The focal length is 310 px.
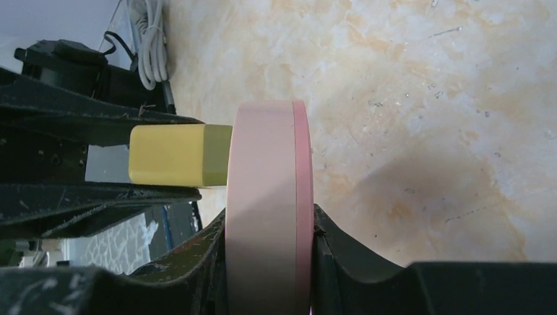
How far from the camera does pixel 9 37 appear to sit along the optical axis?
2.046 feet

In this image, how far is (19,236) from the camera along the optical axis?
142mm

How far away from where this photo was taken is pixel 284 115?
0.377ft

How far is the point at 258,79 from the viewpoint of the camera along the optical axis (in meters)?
0.30

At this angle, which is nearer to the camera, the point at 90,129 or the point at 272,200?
the point at 272,200

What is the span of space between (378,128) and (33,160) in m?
0.20

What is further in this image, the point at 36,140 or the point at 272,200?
the point at 36,140

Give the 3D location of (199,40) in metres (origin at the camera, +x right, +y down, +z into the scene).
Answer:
(-0.098, -0.147, 0.396)

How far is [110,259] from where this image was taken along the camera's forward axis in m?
0.51

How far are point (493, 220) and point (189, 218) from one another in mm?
299

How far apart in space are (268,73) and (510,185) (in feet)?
0.68

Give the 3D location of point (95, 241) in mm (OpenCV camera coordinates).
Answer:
(-345, 157, 586)

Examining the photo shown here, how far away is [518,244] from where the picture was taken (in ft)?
0.48

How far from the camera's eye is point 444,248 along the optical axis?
0.17 m

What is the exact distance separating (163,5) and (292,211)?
1.608 feet

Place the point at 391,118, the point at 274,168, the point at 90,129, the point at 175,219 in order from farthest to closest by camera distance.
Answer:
the point at 175,219, the point at 391,118, the point at 90,129, the point at 274,168

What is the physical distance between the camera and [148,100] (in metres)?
0.45

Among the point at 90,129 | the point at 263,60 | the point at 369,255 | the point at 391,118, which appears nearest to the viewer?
the point at 369,255

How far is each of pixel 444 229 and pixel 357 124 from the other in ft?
0.29

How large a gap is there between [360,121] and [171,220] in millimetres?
279

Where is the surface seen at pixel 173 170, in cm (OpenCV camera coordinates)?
(-4.4, 0.5, 13.0)

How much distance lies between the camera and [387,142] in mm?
200

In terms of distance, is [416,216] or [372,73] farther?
[372,73]
